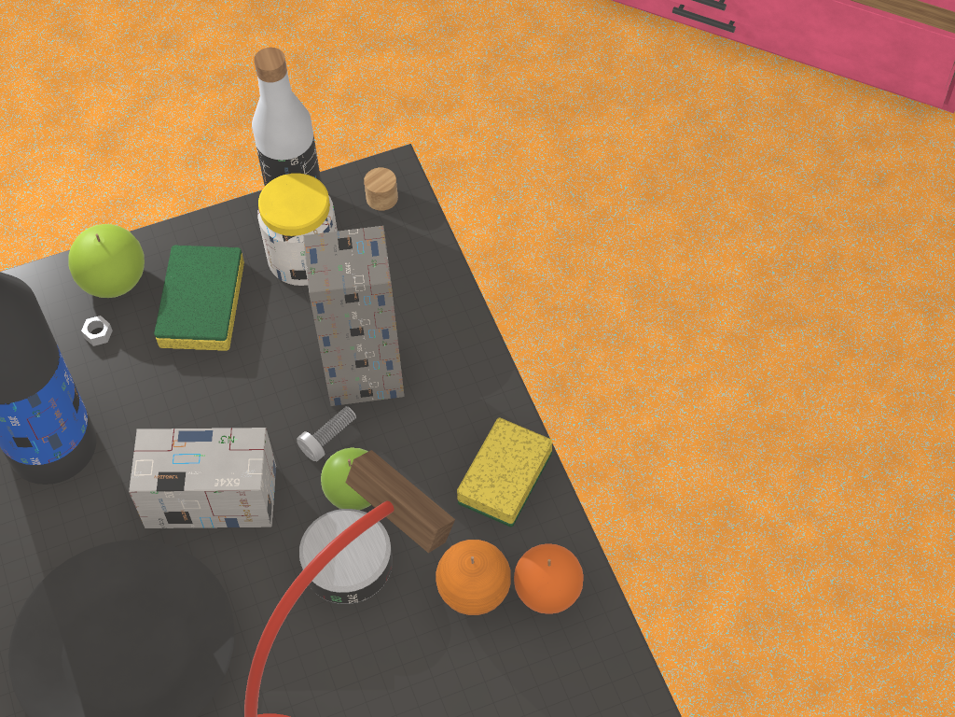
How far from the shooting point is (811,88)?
2712 mm

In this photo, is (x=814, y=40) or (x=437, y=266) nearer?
(x=437, y=266)

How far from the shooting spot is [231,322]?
1.651m

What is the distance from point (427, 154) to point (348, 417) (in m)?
1.145

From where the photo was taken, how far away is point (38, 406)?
145.8 centimetres

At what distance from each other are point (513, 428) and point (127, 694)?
1.428 feet

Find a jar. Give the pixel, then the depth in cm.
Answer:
[291,219], 160.7 cm

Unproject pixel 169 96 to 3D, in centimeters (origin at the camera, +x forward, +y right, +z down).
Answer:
(273.2, -52.3, -44.4)

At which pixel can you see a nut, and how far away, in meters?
(93,325), 1.659 meters

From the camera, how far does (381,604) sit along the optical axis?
1.494 m

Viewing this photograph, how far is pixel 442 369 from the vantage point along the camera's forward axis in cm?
162.9

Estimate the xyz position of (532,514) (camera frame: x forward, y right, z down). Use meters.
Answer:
(1.540, 0.053, 0.150)

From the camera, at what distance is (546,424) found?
237.7 cm

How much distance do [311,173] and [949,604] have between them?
1.119m

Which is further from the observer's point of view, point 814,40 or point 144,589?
point 814,40

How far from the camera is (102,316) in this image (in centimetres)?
167.2

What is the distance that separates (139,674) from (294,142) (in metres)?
0.540

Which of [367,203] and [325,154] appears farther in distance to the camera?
[325,154]

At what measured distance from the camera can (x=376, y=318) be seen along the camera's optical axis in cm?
148.8
